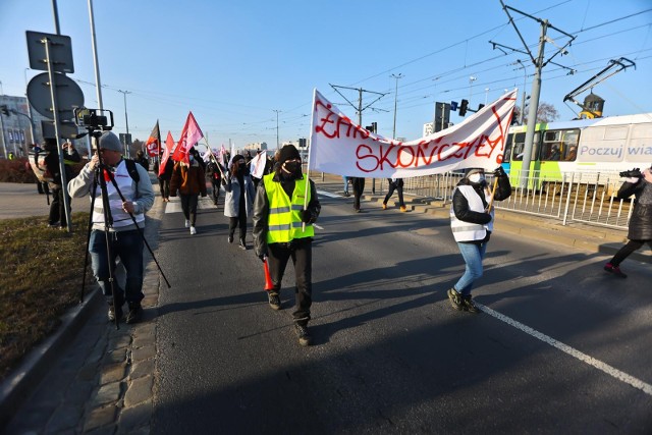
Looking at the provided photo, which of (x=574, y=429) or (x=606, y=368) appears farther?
(x=606, y=368)

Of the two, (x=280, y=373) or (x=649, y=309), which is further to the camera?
(x=649, y=309)

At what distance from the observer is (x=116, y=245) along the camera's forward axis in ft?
12.0

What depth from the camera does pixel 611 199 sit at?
26.5 feet

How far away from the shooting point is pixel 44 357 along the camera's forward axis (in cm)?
293

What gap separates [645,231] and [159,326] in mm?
6465

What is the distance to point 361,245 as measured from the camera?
735 cm

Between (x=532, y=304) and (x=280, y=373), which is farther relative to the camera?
(x=532, y=304)

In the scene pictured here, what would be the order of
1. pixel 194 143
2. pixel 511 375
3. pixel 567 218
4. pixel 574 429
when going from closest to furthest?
pixel 574 429, pixel 511 375, pixel 194 143, pixel 567 218

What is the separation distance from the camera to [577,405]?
2.57m

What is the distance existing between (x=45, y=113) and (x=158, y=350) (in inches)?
210

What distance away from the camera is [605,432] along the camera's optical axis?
2312 millimetres

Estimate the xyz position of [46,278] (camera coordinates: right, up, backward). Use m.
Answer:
(-3.45, -0.75, -4.38)

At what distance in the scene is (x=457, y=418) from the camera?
96.0 inches

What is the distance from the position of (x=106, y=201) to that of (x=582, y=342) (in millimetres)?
4740

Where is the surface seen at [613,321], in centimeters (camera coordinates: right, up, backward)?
(316, -114, -390)

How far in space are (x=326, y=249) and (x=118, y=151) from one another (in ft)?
14.0

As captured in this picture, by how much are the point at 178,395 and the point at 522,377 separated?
2.71 m

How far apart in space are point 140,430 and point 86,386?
2.63 ft

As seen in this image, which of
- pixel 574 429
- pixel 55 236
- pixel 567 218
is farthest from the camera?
pixel 567 218

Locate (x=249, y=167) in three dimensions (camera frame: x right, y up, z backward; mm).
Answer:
(-1690, 1097, -7797)

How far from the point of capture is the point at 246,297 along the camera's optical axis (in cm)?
452

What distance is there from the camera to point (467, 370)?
298cm
